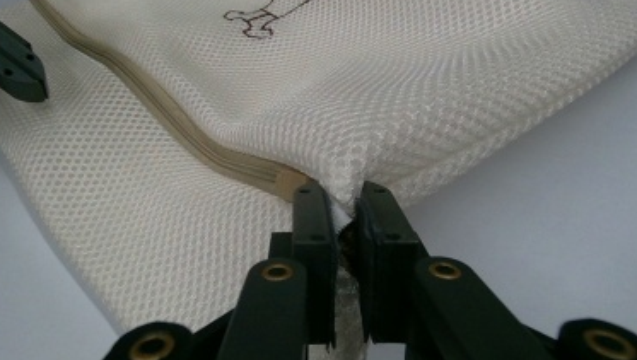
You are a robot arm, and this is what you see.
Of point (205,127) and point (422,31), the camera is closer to point (205,127).
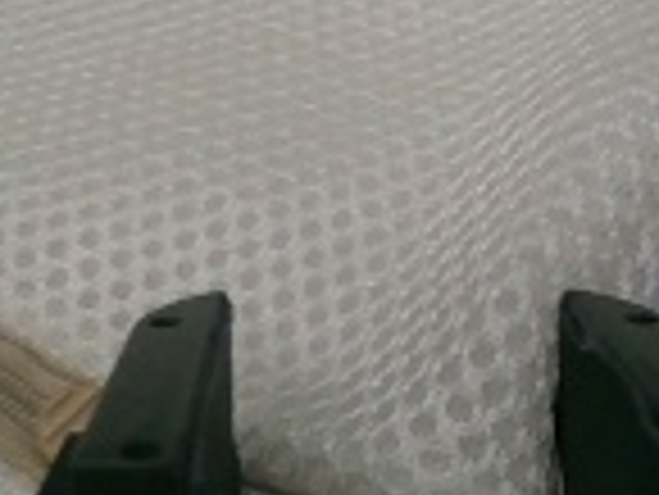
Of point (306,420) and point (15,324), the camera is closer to point (306,420).
